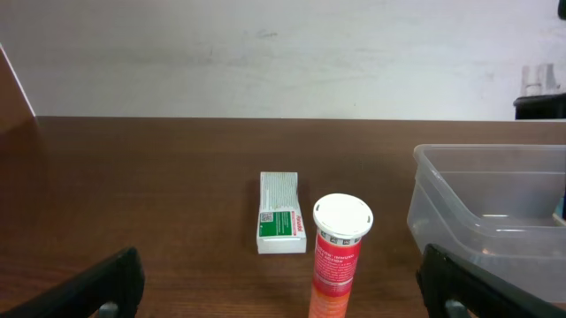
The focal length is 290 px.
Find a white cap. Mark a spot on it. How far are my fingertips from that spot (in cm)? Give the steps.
Where the fingertips would meet: at (280, 261), depth ≈ 9.5 cm
White cap: at (342, 213), depth ≈ 16.3 cm
Forward = object depth − fingertip depth = 16.3 − 9.5 = 6.8 cm
Right of the fingertips ≈ 3.5 cm
Down from the fingertips ≈ -0.3 cm
Distance = √(forward² + right² + down²) = √(6.8² + 3.5² + (-0.3)²) = 7.7 cm
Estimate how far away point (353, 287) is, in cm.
27.5
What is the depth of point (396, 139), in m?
0.547
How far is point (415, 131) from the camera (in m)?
0.574
